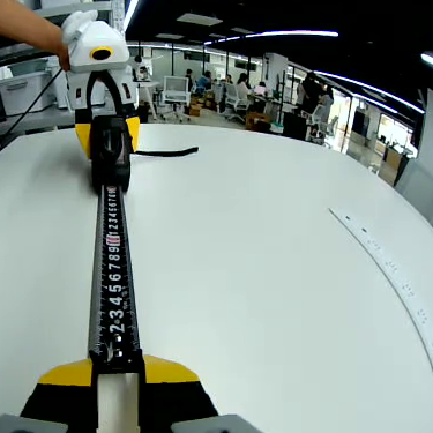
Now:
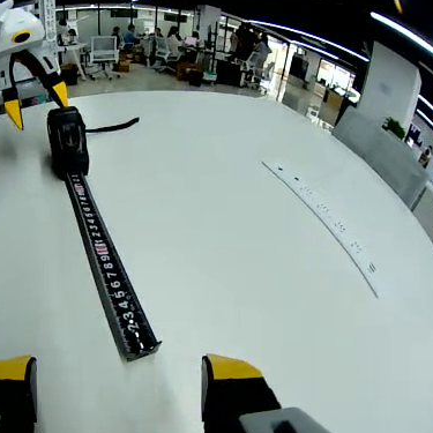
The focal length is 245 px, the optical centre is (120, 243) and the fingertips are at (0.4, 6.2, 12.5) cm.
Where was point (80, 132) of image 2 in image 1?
[123, 140]
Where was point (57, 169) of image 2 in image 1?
[94, 181]
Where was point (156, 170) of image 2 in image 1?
[209, 200]
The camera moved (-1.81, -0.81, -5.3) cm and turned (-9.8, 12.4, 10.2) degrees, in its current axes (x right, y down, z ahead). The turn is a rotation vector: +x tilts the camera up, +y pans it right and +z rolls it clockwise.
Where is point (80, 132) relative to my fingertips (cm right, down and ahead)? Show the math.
Same point in image 1: (123, 140)
Lens distortion: too large to triangulate
Depth ≈ 27.9 cm
Right of the camera ≈ -5.0 cm
Down from the camera ≈ -13.9 cm
From the fingertips = (right, down, depth) − fingertips = (-5.0, -13.9, 27.9) − (0.4, 6.2, 12.5) = (-5.4, -20.1, 15.4) cm
Between the fingers? no
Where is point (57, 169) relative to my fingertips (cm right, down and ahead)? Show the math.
Same point in image 1: (94, 181)
Lens distortion: too large to triangulate
Depth ≈ 31.5 cm
Right of the camera ≈ -8.7 cm
Down from the camera ≈ -10.2 cm
From the fingertips = (right, down, depth) − fingertips = (-8.7, -10.2, 31.5) − (0.4, 6.2, 12.5) = (-9.1, -16.4, 19.0) cm
Between the fingers? no
